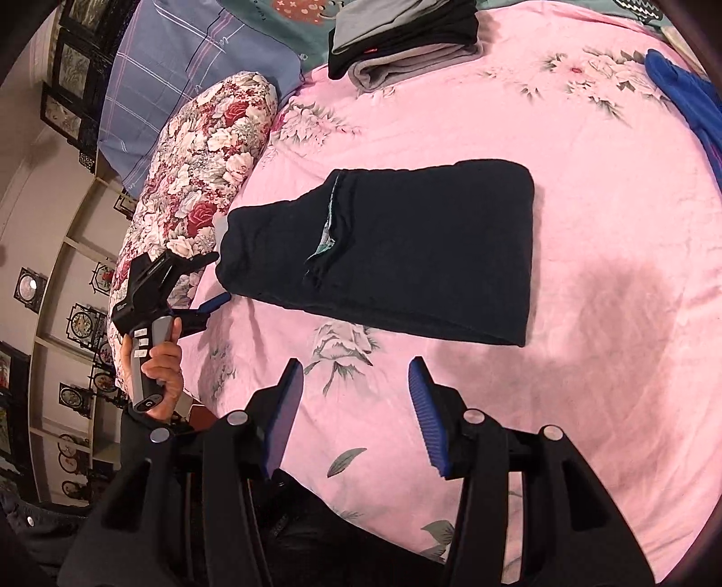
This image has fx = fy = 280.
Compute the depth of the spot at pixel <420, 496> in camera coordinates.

14.3 centimeters.

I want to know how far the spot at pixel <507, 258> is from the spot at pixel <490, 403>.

10.0 centimeters.

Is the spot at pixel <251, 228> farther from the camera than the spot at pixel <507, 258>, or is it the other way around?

The spot at pixel <251, 228>.

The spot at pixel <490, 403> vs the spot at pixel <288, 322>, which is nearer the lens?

The spot at pixel <490, 403>.

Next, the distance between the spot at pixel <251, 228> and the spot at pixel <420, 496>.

37.4 centimeters.

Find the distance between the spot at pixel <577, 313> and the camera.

14.7 centimeters.

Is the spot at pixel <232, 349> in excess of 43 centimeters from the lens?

Nope.

